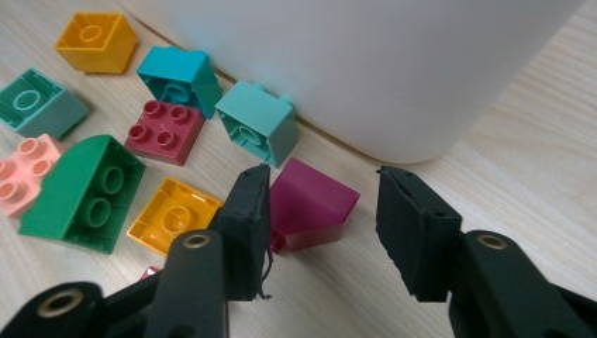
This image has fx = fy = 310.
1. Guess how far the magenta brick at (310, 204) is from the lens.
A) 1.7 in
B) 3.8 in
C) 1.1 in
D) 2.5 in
B)
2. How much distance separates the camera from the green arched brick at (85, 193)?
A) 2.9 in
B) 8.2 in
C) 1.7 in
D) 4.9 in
D)
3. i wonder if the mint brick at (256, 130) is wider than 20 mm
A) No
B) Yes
B)
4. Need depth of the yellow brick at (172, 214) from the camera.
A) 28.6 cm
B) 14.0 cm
B)
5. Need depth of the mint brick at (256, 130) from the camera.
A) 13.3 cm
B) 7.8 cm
A)
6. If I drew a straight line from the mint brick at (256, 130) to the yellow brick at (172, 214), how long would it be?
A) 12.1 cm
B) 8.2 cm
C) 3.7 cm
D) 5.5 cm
D)
